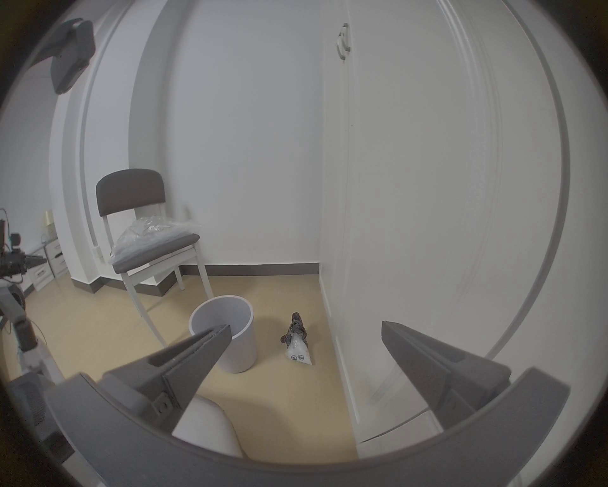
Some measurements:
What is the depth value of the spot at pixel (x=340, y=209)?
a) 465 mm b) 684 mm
a
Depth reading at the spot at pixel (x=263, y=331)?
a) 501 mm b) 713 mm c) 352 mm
b
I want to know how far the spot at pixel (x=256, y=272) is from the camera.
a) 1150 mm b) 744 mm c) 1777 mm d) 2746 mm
a
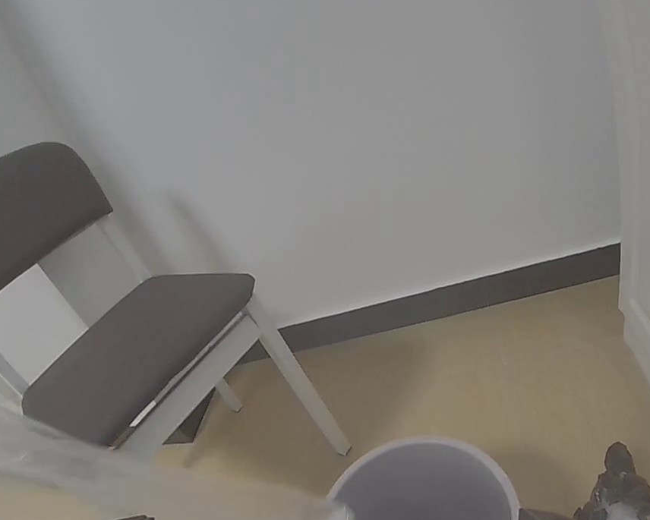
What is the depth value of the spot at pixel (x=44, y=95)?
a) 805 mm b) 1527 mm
a
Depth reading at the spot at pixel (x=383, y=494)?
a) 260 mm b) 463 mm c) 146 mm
b
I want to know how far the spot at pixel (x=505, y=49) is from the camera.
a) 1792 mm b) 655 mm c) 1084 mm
b
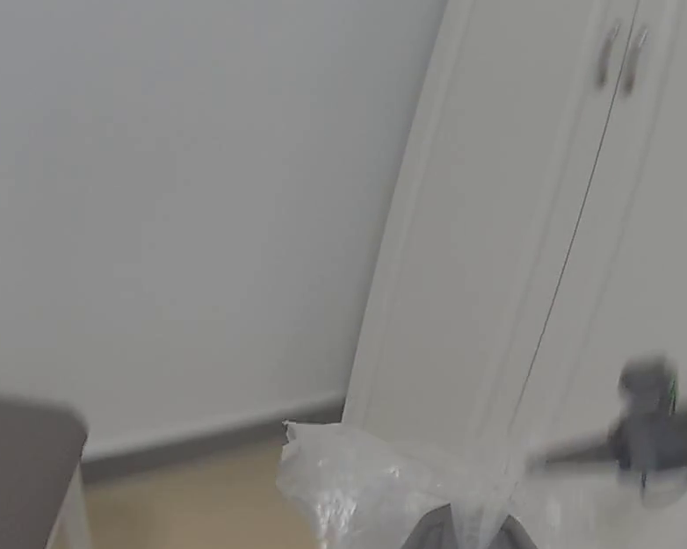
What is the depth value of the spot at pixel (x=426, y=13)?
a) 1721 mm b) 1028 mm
b
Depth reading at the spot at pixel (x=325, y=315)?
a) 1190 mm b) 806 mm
a
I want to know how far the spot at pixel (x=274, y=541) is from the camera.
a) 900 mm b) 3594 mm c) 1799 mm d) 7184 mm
a
